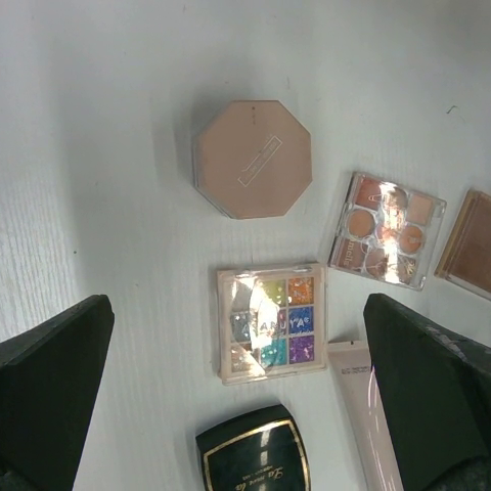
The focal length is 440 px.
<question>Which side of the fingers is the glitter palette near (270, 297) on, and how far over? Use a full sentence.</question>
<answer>Centering the tool tip on the glitter palette near (270, 297) calls for a sideways translation of 0.019 m right.</answer>
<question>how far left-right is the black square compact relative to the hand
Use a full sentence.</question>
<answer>The sideways correction needed to align the end effector with the black square compact is 0.008 m right.</answer>
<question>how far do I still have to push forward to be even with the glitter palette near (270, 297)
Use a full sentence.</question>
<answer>In the pointing direction, the distance still to close between the jaws and the glitter palette near (270, 297) is 0.071 m.</answer>
